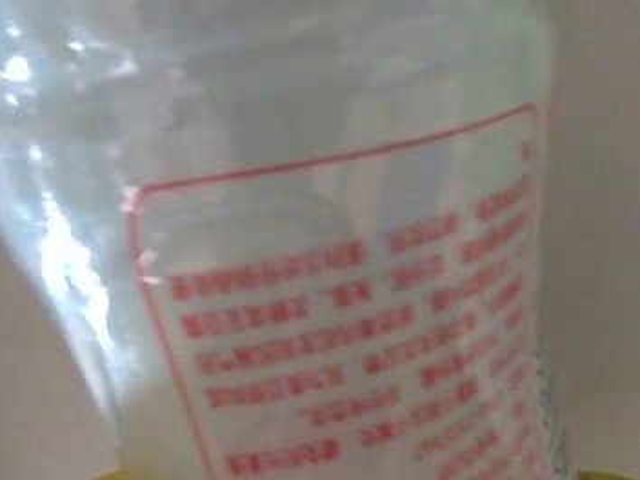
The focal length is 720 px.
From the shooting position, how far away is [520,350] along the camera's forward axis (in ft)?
0.199

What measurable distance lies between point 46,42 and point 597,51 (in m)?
0.067

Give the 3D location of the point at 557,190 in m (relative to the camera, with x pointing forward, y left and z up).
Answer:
(0.096, -0.032, 0.007)

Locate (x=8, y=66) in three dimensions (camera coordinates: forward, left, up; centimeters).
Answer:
(5.3, 2.2, 1.3)

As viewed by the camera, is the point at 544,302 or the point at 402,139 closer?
the point at 402,139

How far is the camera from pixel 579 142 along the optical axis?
93mm

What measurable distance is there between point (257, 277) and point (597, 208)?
61 mm

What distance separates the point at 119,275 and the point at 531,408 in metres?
0.037

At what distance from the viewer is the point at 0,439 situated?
0.124 m

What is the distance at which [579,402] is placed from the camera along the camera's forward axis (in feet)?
0.349

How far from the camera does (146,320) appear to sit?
5.5cm

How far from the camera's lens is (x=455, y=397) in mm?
56

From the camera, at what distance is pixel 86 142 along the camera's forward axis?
0.172 feet

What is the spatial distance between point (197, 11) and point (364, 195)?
0.017 meters

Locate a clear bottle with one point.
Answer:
(360,413)

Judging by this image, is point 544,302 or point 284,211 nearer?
point 284,211

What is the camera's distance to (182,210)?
0.170ft
